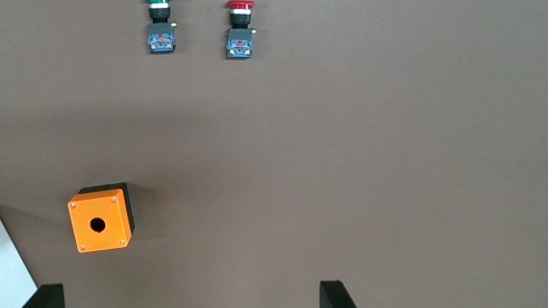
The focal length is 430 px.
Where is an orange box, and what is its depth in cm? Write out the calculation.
Location: (101, 211)
Edges: (72, 222), (132, 214)
Size in the image = sqrt((132 - 72)**2 + (222 - 214)**2) = 61 px
Physical size ~ 8.5 cm
Depth = focal length * physical size / size in the image = 430 * 8.5 / 61 = 59.9 cm
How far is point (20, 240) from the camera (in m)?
0.682
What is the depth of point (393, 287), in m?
0.702
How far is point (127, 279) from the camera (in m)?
0.698
